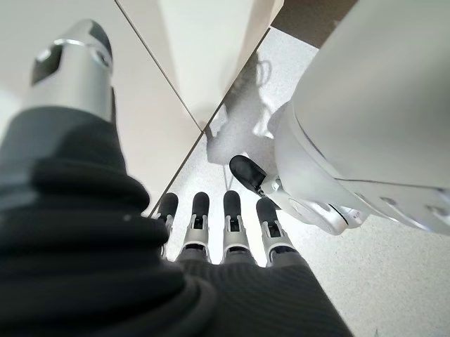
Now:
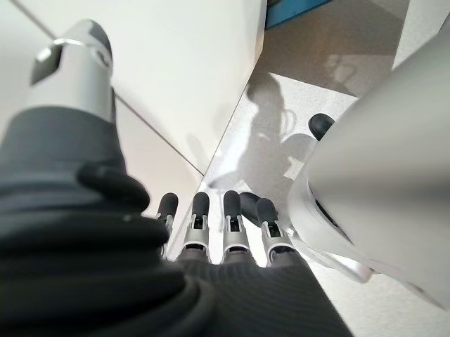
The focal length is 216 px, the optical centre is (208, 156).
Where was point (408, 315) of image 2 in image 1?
[369, 285]
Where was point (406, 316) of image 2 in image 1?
[368, 286]
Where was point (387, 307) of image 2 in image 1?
[351, 275]
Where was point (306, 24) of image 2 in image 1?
out of view
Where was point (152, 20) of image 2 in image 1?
out of view
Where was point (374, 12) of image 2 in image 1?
out of view
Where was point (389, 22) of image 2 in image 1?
out of view
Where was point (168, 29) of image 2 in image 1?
out of view
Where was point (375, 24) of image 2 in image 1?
out of view
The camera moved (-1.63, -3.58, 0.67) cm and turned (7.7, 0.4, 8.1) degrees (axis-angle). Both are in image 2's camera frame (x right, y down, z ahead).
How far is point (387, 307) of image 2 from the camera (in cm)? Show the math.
Match in image 1: (351, 275)
Lens distortion: small
Without the rotation = (351, 275) rotated by (-7.7, -0.4, -8.1) degrees = (379, 291)
Disparity in y = 291 − 307 = -16 px
Pixels from centre = 291 − 156 = 135 px
Depth = (focal length × move down − pixels from centre × move ahead) / disparity = (216 × (-3.58) − 135 × 0.67) / (-16) = (-773.28 − 90.45) / (-16) = -863.73 / (-16) = 54.0 cm
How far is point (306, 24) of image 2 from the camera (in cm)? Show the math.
Match in image 1: out of view, so can't triangulate
Depth ≈ 70.1 cm
